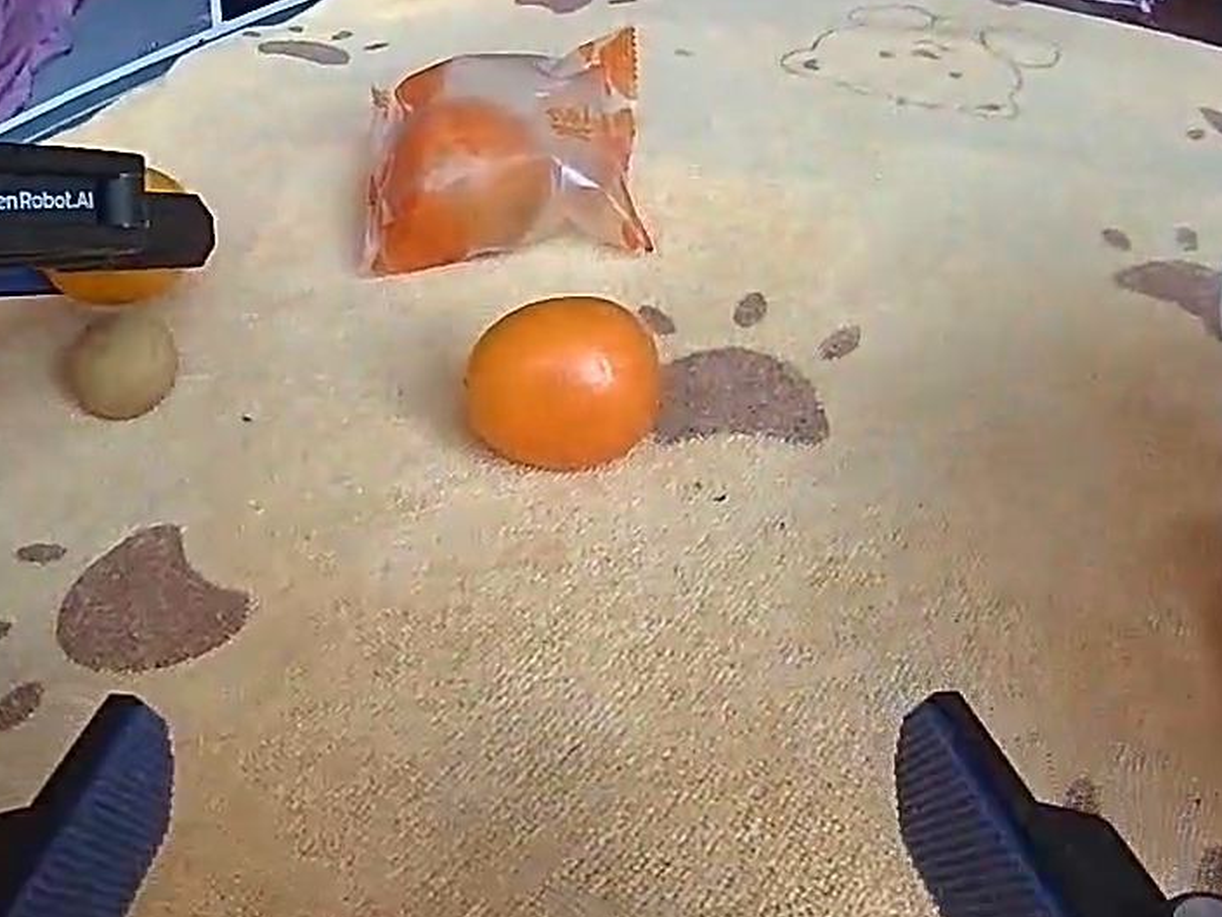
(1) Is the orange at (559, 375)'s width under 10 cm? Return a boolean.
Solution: True
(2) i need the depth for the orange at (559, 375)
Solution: Roughly 22.0 cm
